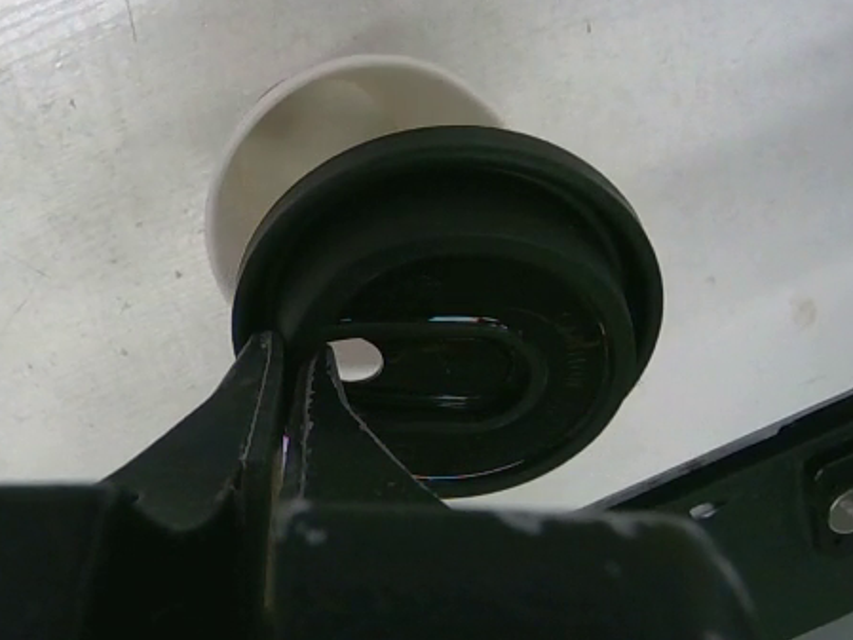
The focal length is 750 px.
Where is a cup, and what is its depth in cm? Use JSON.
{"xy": [348, 101], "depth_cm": 27.8}
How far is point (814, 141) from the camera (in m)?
0.32
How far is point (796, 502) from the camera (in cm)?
39.3
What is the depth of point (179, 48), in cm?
26.3
